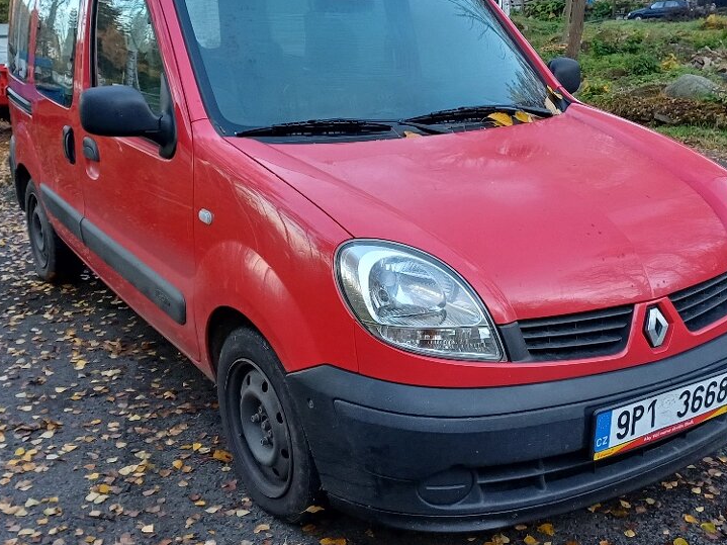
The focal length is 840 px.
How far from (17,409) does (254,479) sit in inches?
63.7

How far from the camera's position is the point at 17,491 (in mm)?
3336

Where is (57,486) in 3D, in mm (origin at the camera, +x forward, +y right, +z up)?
(3370, -1229, -859)

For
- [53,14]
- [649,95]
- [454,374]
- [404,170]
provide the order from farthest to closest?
[649,95], [53,14], [404,170], [454,374]

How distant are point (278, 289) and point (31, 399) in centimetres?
213

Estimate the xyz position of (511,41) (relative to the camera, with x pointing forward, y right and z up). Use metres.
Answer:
(3.92, 0.69, 1.08)

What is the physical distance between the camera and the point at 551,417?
7.69 feet

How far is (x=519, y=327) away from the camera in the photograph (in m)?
2.37

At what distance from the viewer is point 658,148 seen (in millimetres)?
3327

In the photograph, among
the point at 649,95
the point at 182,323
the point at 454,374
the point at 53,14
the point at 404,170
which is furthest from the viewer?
the point at 649,95

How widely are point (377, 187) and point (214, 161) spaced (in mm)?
661

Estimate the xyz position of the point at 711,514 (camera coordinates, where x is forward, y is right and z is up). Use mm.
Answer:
(3052, 1254, -871)

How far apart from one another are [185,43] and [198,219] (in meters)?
0.70

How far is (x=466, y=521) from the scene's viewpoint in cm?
245

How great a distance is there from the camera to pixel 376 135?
10.1 feet

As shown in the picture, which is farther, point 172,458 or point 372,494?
point 172,458

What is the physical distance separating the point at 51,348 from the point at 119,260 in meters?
1.12

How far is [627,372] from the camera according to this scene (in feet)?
8.08

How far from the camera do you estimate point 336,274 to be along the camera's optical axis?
242cm

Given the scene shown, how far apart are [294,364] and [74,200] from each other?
98.9 inches

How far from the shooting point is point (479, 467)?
238 centimetres

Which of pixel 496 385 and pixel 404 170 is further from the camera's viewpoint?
pixel 404 170

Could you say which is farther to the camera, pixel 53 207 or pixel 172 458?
pixel 53 207
